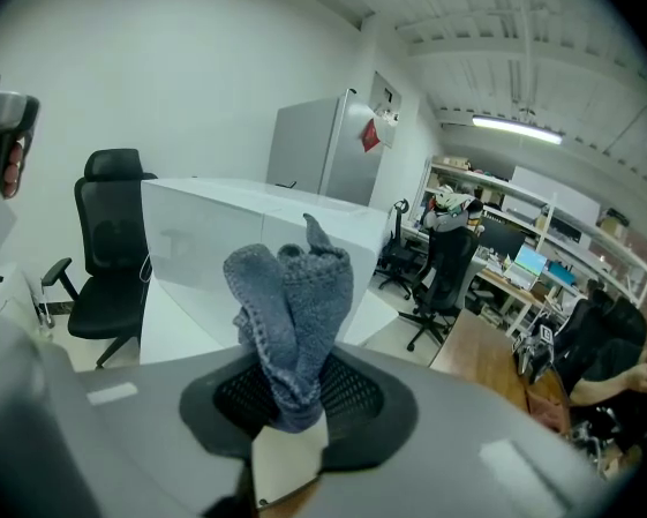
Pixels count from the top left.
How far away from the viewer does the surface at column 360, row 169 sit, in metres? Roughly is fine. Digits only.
0.93
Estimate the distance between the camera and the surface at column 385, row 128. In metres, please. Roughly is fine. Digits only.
0.98
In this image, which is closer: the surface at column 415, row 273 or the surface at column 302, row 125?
surface at column 302, row 125
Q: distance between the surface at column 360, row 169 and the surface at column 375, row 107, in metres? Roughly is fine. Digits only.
0.87
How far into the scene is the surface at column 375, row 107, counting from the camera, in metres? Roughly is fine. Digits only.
1.20
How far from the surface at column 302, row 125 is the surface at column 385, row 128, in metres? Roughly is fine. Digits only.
0.57
